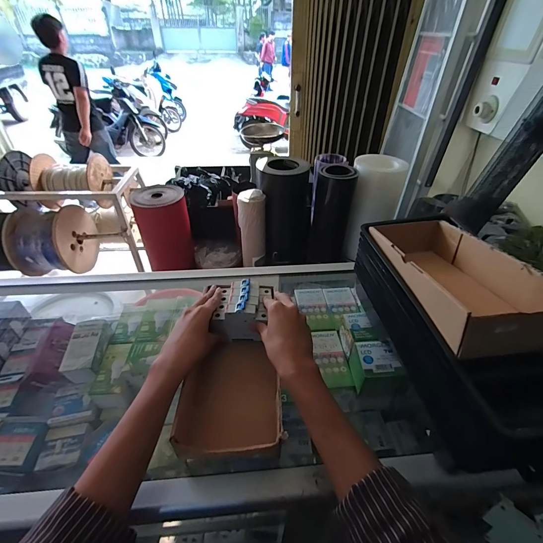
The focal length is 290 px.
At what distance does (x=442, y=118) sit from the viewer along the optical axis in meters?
1.468

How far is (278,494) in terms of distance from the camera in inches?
12.43

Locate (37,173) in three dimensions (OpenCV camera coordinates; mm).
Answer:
(-1215, -509, 1517)

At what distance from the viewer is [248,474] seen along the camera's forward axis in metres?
0.330

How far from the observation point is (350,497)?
0.251 m

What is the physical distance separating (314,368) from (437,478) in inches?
6.77

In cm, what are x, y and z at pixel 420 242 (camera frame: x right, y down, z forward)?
(25.4, -4.9, 49.7)

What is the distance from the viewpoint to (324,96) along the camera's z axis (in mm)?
2134

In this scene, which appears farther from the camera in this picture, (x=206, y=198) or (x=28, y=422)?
(x=206, y=198)

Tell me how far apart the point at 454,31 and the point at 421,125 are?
15.04 inches

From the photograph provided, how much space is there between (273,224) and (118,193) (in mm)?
790

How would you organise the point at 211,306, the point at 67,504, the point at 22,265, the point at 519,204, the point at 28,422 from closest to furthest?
the point at 67,504, the point at 211,306, the point at 28,422, the point at 519,204, the point at 22,265

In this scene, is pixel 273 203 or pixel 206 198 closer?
pixel 273 203

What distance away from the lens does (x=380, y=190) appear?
1380 millimetres

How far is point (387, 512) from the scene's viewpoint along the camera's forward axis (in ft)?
0.779

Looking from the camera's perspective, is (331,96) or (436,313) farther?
(331,96)

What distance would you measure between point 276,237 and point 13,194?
132.7cm

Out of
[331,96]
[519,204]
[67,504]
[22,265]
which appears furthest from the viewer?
[331,96]

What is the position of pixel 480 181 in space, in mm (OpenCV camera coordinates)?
(496, -214, 693)

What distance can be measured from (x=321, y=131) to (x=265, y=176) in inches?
49.21

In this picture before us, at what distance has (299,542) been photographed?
1.052 meters

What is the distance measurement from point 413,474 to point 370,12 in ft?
8.246

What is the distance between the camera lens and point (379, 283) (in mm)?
422
